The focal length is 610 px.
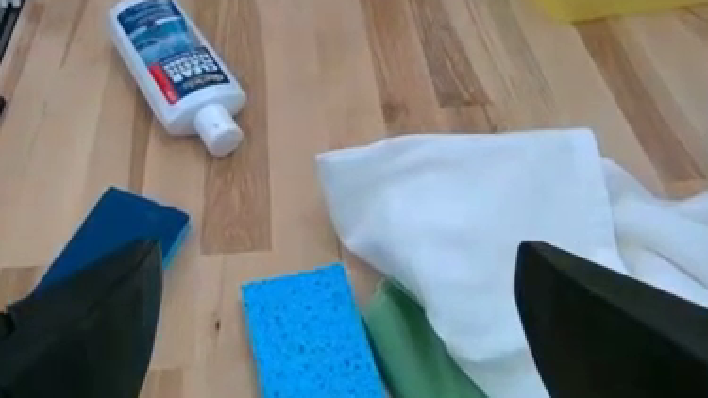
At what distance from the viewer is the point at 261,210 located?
16.26 inches

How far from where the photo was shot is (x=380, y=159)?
15.01 inches

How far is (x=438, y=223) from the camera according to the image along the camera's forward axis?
362mm

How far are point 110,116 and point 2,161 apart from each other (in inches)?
3.39

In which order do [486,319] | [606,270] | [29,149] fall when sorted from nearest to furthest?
[606,270]
[486,319]
[29,149]

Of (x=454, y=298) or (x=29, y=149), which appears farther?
(x=29, y=149)

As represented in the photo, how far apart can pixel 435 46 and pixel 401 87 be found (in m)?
0.060

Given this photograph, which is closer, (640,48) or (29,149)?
(29,149)

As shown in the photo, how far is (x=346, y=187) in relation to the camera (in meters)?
0.381

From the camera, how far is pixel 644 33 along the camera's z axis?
0.532m

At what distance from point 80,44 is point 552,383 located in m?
0.523

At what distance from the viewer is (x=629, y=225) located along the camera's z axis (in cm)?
36.2

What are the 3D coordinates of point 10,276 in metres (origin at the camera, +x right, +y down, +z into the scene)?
(-0.220, 0.050, 0.374)

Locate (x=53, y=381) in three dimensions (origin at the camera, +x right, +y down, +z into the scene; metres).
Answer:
(-0.034, 0.021, 0.066)

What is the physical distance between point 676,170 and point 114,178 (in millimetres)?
391

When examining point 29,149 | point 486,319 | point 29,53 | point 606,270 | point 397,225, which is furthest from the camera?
point 29,53

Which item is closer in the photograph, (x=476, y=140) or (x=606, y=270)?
(x=606, y=270)

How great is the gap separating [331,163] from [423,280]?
92 millimetres

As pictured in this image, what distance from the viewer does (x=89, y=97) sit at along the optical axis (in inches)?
18.68

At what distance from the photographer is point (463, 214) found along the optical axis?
36.3 centimetres

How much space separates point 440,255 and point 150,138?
0.237 m

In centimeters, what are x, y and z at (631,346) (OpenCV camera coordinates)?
(3.4, 1.8, 8.2)

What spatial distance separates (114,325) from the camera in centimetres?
8.2
